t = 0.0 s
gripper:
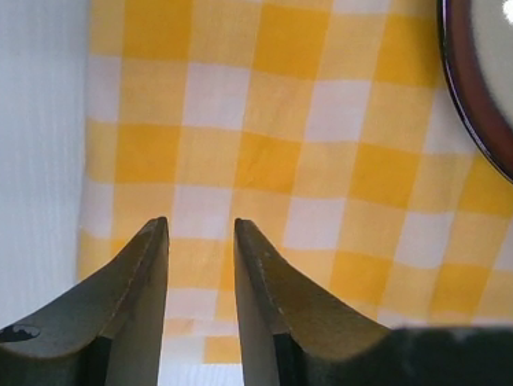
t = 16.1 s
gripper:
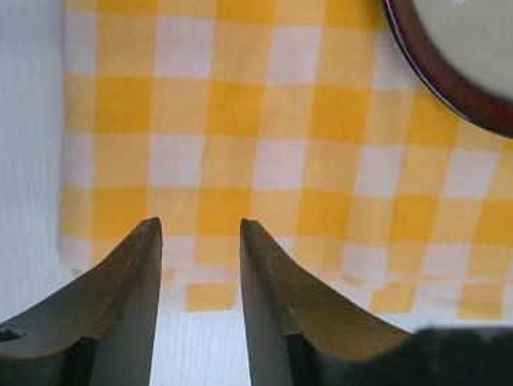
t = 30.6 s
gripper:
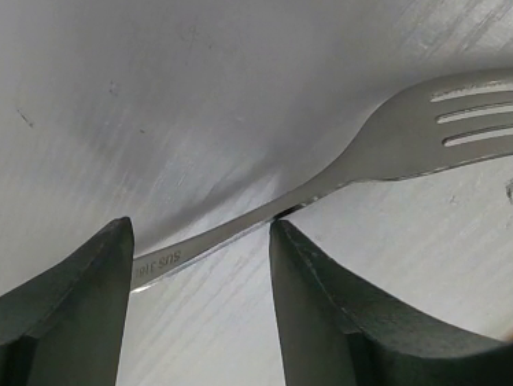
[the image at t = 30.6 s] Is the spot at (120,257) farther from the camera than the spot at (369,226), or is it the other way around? the spot at (369,226)
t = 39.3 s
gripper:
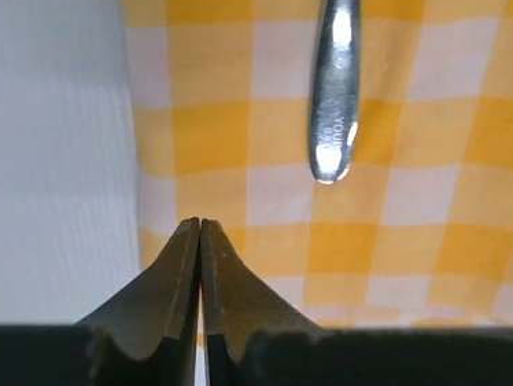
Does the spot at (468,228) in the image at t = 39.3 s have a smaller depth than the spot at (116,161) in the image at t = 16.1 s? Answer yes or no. yes
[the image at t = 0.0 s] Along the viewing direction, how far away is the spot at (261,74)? 204 millimetres
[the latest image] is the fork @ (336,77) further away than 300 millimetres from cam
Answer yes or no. no
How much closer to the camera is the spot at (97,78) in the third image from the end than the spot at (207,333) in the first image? 36 millimetres
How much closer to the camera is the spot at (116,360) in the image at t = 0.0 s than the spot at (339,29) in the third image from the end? 166 millimetres
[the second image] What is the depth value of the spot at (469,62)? 246 millimetres
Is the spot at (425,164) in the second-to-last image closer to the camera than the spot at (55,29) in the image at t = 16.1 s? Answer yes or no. yes
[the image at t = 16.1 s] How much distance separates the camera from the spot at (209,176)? 251 millimetres
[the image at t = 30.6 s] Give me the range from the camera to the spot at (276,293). 138 millimetres
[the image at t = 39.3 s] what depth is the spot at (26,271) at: 218 millimetres
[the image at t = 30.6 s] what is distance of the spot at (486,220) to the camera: 146 millimetres
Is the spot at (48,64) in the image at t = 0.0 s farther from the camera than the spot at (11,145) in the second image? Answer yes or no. no
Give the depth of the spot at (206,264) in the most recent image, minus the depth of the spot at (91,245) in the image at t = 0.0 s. -119 millimetres
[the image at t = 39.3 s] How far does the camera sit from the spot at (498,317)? 227 millimetres
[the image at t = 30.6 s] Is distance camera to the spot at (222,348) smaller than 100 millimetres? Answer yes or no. no
